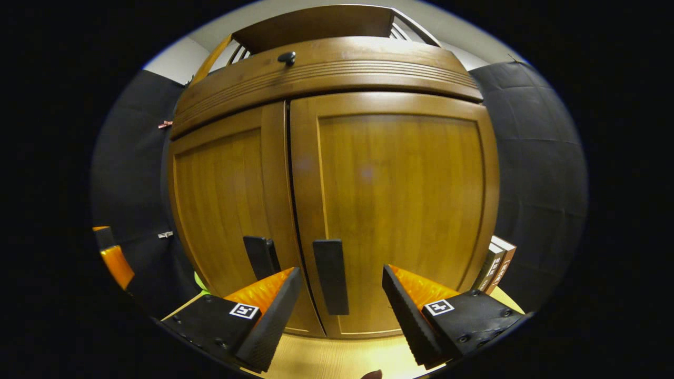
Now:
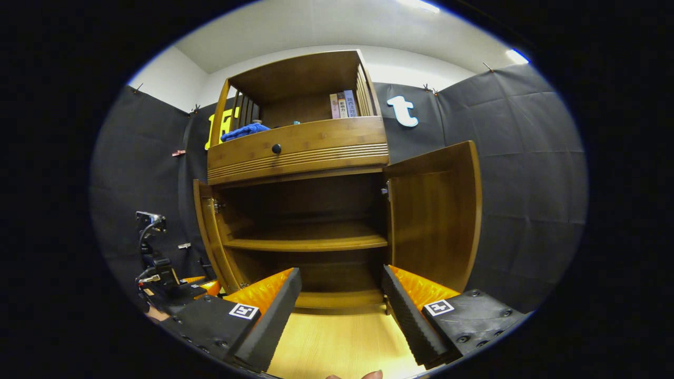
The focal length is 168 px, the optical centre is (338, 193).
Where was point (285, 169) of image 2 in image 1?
[296, 85]
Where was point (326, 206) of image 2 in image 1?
hidden
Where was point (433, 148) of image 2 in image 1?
hidden
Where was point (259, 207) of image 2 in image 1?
hidden
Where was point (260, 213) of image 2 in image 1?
hidden
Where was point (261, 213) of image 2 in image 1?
hidden
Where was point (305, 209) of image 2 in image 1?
hidden
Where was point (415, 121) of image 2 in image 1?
hidden
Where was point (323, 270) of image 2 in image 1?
hidden
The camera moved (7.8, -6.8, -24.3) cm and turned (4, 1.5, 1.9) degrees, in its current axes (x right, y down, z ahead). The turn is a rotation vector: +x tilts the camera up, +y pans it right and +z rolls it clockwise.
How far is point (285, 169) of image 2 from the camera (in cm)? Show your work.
Match in image 1: (296, 85)
Lens distortion: too large to triangulate
Estimated depth: about 42.1 cm
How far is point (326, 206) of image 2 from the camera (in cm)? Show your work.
Match in image 1: hidden, so can't triangulate
Estimated depth: about 84.8 cm
